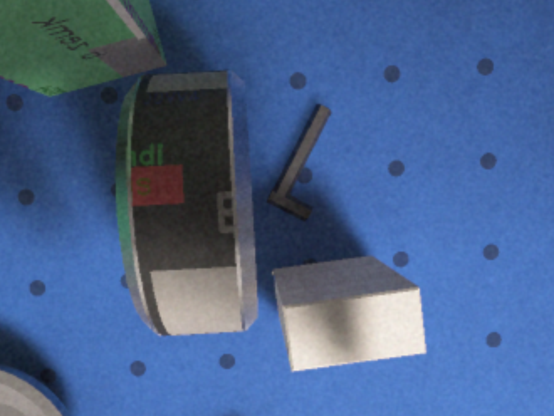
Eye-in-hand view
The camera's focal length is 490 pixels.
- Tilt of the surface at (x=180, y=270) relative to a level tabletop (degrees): 21°
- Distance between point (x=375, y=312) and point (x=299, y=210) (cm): 6.2 centimeters
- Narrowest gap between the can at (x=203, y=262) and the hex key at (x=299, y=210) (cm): 0.7 centimeters
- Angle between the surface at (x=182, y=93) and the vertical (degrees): 40°
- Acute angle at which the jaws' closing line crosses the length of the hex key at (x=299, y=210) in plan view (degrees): 64°
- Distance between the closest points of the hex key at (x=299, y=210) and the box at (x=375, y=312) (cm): 1.9 centimeters
